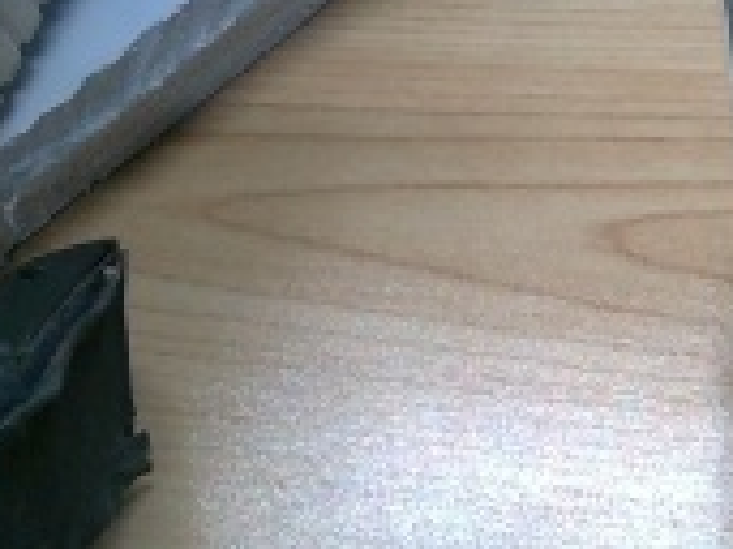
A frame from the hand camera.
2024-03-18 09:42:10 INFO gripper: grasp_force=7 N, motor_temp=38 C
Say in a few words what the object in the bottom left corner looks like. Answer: A dark object with ragged edges
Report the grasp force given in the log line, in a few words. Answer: 7 N
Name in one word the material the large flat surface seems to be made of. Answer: Wood
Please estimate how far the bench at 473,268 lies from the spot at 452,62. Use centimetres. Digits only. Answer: 3
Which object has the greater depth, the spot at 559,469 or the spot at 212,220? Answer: spot at 212,220
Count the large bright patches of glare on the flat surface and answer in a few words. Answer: One large patch
